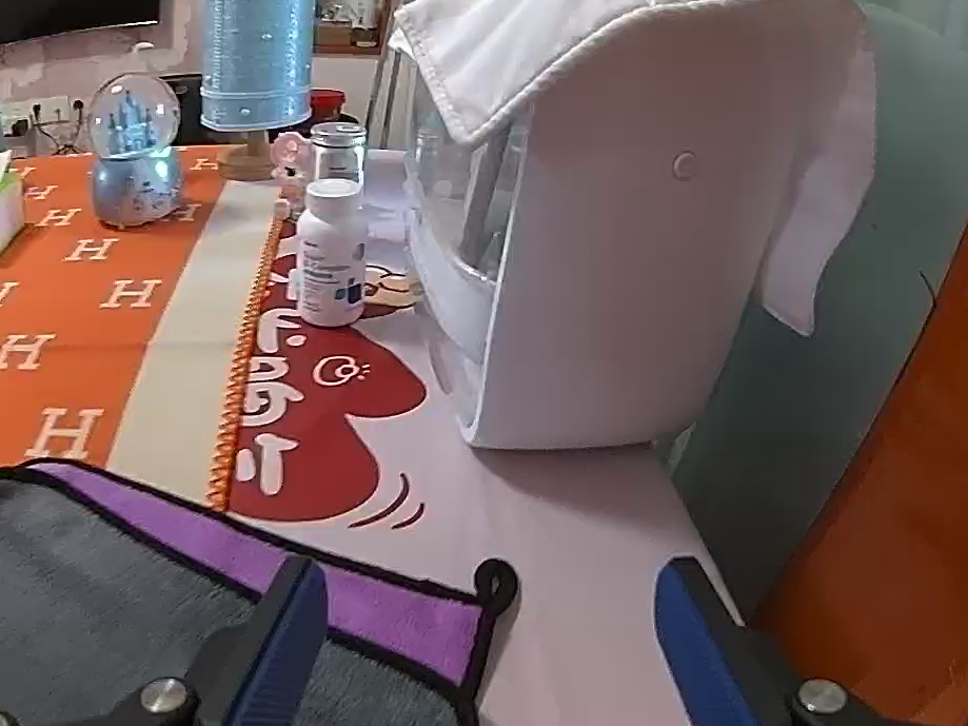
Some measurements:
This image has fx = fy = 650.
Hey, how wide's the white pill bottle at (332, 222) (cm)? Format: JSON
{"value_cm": 4.7}
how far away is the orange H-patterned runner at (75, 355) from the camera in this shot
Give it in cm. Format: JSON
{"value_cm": 39.3}
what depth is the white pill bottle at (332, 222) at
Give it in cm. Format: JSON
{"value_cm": 42.2}
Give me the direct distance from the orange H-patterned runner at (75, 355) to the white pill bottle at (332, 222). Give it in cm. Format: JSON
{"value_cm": 21.2}
